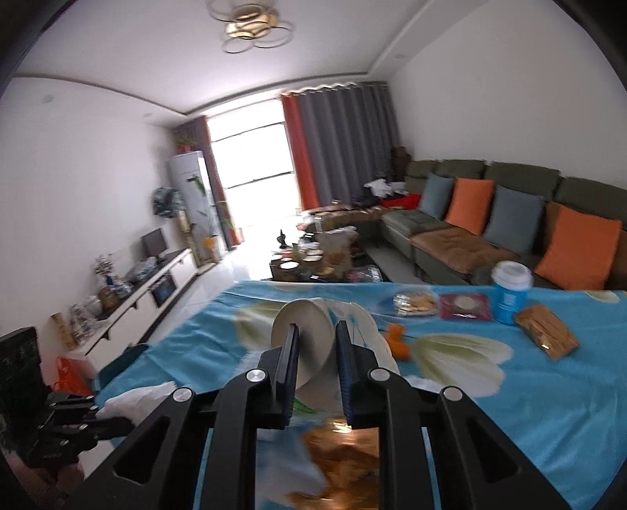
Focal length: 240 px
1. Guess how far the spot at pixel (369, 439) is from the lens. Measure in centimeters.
About 13.4 cm.
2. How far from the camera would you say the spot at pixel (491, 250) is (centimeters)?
About 114.1 cm.
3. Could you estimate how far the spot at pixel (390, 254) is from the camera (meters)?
About 2.342 m.
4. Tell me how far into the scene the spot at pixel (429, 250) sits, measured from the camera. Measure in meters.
About 1.425 m.
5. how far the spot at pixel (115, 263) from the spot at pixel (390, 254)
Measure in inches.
About 109.3 in.
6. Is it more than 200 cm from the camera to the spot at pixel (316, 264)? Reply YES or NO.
NO.
